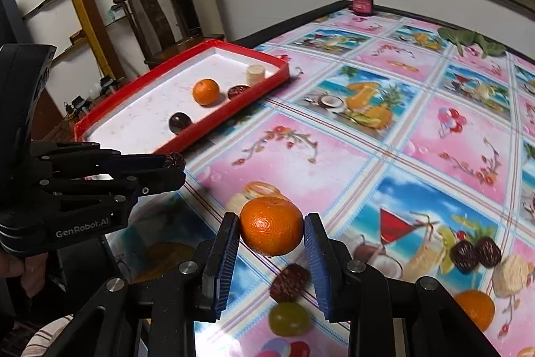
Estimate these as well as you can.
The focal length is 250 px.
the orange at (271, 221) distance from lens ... 11 cm
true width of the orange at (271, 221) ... 3 cm
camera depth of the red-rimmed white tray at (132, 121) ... 33 cm
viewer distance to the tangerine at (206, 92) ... 31 cm
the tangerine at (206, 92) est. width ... 4 cm
